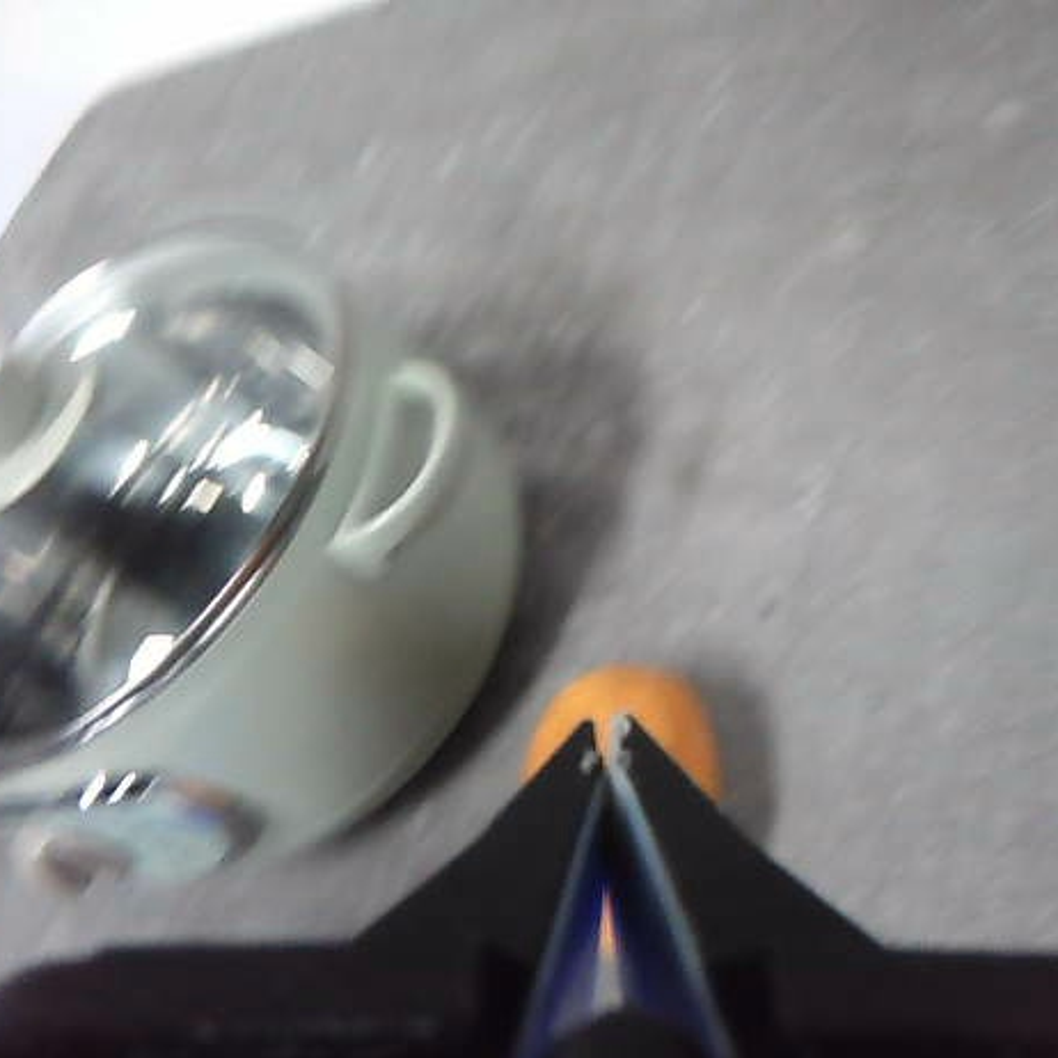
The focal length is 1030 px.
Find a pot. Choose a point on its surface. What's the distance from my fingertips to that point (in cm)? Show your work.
Where the fingertips would meet: at (608, 745), depth ≈ 13.4 cm
Pot: at (319, 665), depth ≈ 34.0 cm
Forward = object depth - fingertip depth = 34.0 - 13.4 = 20.6 cm
Right of the fingertips ≈ -9.5 cm
Down from the fingertips ≈ 1.3 cm
Total distance = √(forward² + right² + down²) = √(20.6² + (-9.5)² + 1.3²) = 22.7 cm
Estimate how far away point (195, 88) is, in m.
0.88
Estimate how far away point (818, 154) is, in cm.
49.3
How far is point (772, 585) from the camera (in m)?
0.39
